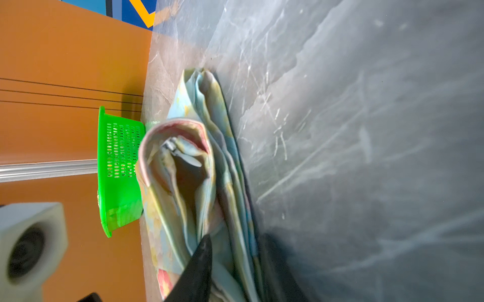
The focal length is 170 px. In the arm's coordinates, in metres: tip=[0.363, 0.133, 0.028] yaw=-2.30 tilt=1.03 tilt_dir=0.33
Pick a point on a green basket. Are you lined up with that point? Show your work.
Green basket: pixel (118, 170)
Where the gripper would land if lowered vertically: (238, 241)
Gap right in the image ≈ -0.372 m
Gap up in the image ≈ -0.007 m, ignoring height (the point only appears above the landing spot because of the viewpoint)
Image right, in the arm's axes = (cos(yaw), sin(yaw)) = (cos(-2.30), sin(-2.30)) = (-0.666, -0.746)
Image up, in the arm's axes = (-sin(yaw), cos(yaw)) = (0.746, -0.666)
Move = gap right · image right + gap up · image up = -0.372 · (-0.666, -0.746) + (-0.007) · (0.746, -0.666) = (0.243, 0.282) m
Target = tip + move = (0.363, 0.133) + (0.243, 0.282) = (0.606, 0.415) m
Length of the move = √(0.243² + 0.282²) = 0.372 m
Lined up (within 0.02 m)? 0.372 ≥ 0.02, so no
